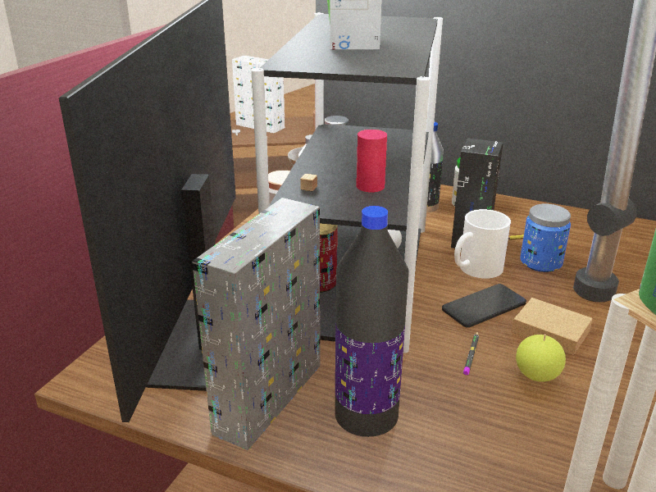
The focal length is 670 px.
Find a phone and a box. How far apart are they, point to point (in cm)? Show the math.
Phone: pixel (483, 305), depth: about 114.6 cm
Box: pixel (259, 318), depth: about 81.1 cm
Gap in the image plane: about 34.9 cm
Depth gap = 114.6 - 81.1 = 33.5 cm
Straight-line distance = sqrt(gap in the image plane^2 + depth gap^2) = sqrt(34.9^2 + 33.5^2) = 48.4 cm
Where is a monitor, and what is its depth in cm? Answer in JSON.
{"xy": [154, 193], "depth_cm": 79.9}
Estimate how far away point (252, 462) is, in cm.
84.9
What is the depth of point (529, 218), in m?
1.25
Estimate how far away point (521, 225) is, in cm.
142.4
